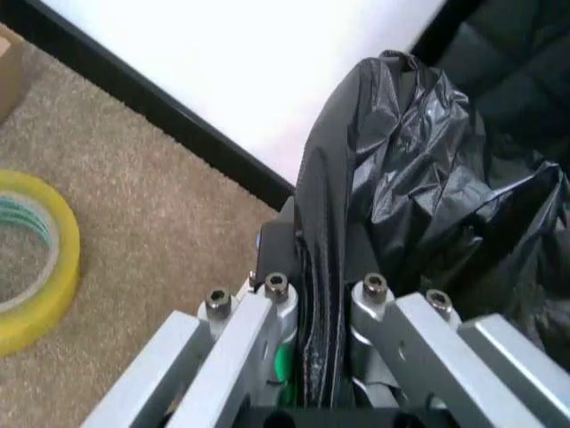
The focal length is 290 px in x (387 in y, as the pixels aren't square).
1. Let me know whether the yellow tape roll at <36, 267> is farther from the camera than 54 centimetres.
no
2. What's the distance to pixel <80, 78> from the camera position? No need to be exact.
I'd estimate 38 centimetres.
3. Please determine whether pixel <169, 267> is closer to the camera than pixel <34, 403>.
no
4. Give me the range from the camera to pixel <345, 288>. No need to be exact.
Roughly 9 centimetres.
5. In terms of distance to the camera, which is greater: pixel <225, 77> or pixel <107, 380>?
The farther one is pixel <225, 77>.
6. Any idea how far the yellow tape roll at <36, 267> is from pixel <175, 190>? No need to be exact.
I get 16 centimetres.
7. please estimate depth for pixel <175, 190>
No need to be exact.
Depth: 40 centimetres.
